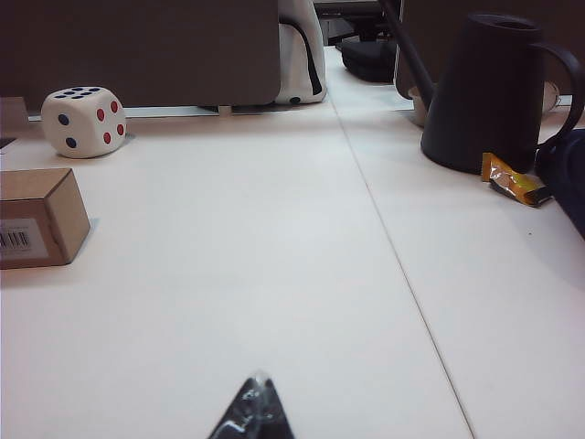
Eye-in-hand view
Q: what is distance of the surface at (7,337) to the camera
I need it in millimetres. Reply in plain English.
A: Looking through the camera, the surface at (7,337) is about 298 mm away.
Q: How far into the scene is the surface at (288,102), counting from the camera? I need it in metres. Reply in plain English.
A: The range from the camera to the surface at (288,102) is 0.783 m.
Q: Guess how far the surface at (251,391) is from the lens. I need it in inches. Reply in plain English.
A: Seen from the camera, the surface at (251,391) lies at a depth of 10.1 in.
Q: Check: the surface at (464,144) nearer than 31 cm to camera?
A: no
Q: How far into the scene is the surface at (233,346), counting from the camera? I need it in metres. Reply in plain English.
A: The depth of the surface at (233,346) is 0.289 m.
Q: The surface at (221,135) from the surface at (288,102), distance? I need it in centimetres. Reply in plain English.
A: A string stretched from the surface at (221,135) to the surface at (288,102) would measure 18.5 cm.
